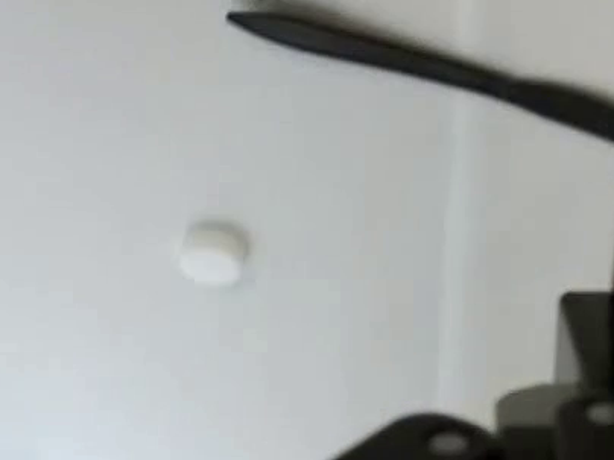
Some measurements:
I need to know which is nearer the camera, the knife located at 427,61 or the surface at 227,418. Checking the knife located at 427,61 against the surface at 227,418, the one with less depth is the knife located at 427,61.
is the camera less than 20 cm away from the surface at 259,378 No
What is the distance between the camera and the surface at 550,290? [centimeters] From the lens, the surface at 550,290 is about 45.2 cm away.
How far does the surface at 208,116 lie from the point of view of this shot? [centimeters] Along the camera's viewing axis, the surface at 208,116 is 41.0 cm out.
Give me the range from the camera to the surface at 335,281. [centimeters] From the viewpoint of this photo, the surface at 335,281 is 46.6 cm away.
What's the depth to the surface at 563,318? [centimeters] From where the picture was taken, the surface at 563,318 is about 16.0 cm away.
